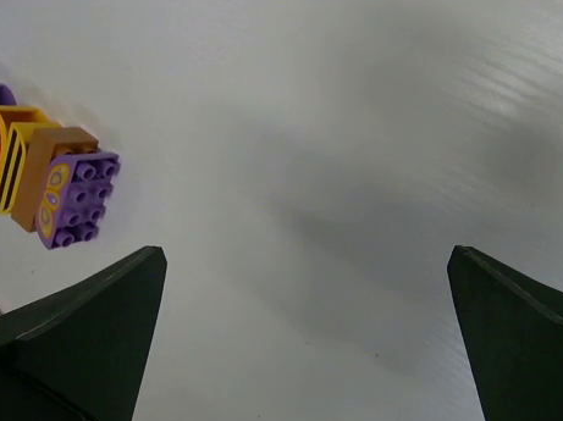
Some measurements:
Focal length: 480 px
Operator: Along the viewing direction, how far away is pixel <253, 216> in m? A rough figure will do. Number only.
Robot: 0.25
Operator: Report the depth value at pixel <399, 151>. (in m) A rough figure will do. Number only.
Robot: 0.21
Operator: distance camera pixel <332, 25>
(in m) A rough figure will do. Number only.
Robot: 0.22
Operator: How much larger is the depth of pixel <197, 366> than that of pixel <481, 144> in m? A rough figure will do. Number only.
Robot: 0.10
Operator: Is pixel <323, 92> in front of pixel <507, 156>, as seen from the camera?
Robot: no
Operator: For the log: distance between pixel <253, 216> and pixel <323, 92> in m? A rough figure will do. Number only.
Robot: 0.07
Operator: Tell me how far it is between pixel <332, 25> and pixel <507, 156>. (in m) A rough figure will do. Number only.
Robot: 0.10
Operator: How far is pixel <399, 151> located from pixel <197, 366> in m? A rough figure will do. Number only.
Robot: 0.17
